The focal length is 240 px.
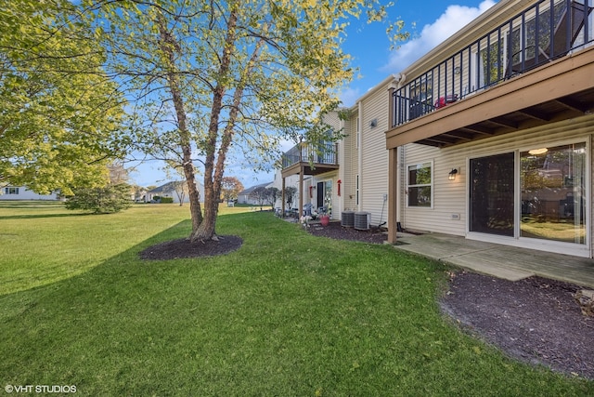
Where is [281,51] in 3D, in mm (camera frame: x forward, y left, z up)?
(4828, 306, 2928)

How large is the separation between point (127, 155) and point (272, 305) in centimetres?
442

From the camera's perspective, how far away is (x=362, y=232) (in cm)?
829

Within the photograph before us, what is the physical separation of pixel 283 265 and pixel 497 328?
129 inches

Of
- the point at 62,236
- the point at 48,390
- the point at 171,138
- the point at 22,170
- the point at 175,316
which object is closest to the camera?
the point at 48,390

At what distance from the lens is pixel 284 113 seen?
234 inches

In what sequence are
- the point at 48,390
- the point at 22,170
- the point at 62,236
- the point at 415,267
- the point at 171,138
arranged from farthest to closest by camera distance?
1. the point at 62,236
2. the point at 22,170
3. the point at 171,138
4. the point at 415,267
5. the point at 48,390

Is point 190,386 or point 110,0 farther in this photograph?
point 110,0

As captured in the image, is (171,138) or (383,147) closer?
(171,138)

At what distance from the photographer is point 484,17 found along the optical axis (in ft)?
18.7

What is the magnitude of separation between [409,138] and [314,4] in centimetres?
330

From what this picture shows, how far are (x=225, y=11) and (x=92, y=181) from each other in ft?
25.9

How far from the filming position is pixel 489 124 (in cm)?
511

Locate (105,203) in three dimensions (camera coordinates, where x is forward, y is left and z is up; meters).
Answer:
(18.52, 14.68, -0.36)

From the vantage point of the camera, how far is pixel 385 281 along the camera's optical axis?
3.86 m

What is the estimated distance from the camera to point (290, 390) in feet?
6.32

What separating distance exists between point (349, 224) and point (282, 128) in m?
5.12

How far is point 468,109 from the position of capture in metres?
4.20

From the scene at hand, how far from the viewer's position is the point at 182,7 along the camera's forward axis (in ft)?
13.9

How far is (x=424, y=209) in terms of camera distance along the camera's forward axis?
774cm

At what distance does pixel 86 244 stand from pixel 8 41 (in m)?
5.95

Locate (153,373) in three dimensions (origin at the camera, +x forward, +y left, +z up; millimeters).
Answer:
(2107, 1250, -1521)

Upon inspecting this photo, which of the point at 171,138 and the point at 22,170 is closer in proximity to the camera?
the point at 171,138
